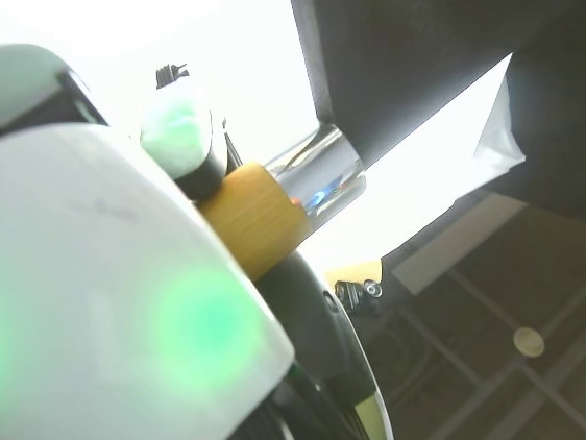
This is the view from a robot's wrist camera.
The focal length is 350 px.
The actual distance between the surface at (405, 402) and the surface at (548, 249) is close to 4 ft.
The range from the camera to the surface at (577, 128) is 2 ft.
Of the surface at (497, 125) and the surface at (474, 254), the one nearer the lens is the surface at (497, 125).
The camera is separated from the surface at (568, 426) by 5 ft.
